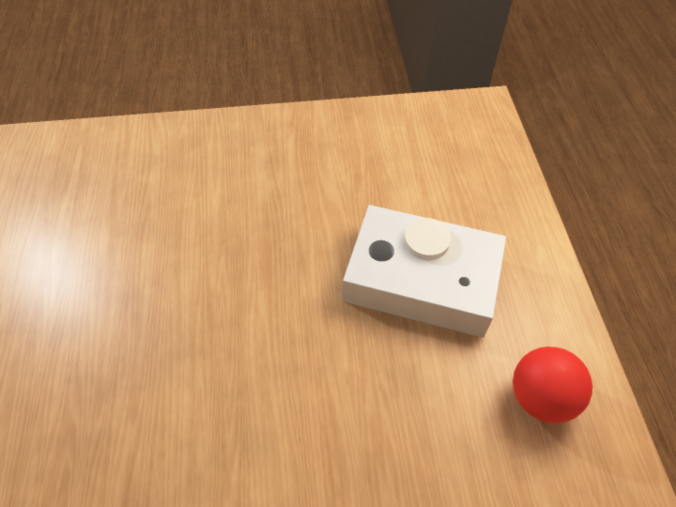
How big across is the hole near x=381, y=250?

3cm

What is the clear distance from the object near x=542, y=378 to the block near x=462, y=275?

4cm

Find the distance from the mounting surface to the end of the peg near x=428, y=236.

1cm

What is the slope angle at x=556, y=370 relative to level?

10°

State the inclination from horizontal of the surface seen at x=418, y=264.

1°

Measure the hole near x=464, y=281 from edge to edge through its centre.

1cm

